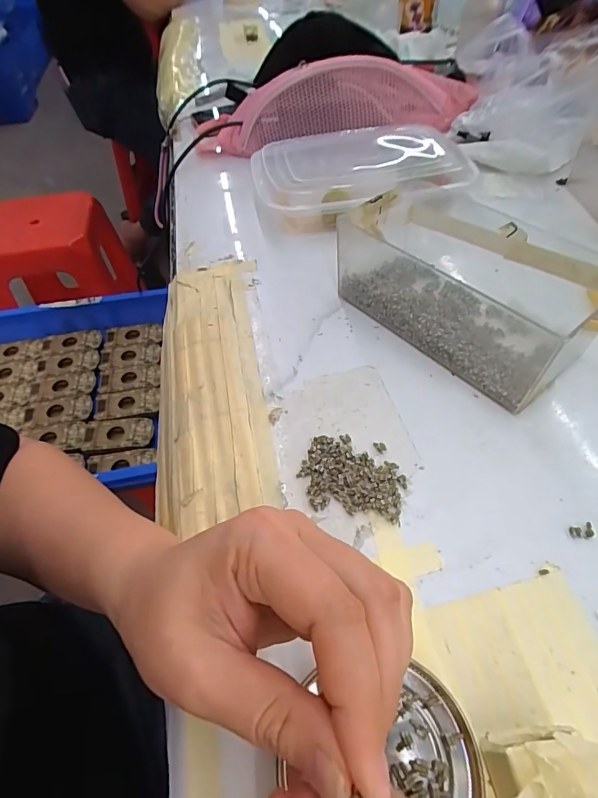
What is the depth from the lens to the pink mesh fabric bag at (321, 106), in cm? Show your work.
Edge pixels: (197, 129), (477, 91)
True size parallel to the image plane: about 34.5 cm
Apparent size = sqrt((477 - 197)^2 + (129 - 91)^2) = 283 px
Focal length: about 420 px
Distance from the camera = focal length * true size / apparent size = 420 * 34.5 / 283 = 51.2 cm
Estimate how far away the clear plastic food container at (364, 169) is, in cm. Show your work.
Edge pixels: (254, 188), (466, 156)
True size parallel to the image plane: about 22.5 cm
Apparent size = sqrt((466 - 254)^2 + (188 - 156)^2) = 214 px
Distance from the camera = focal length * true size / apparent size = 420 * 22.5 / 214 = 44.2 cm
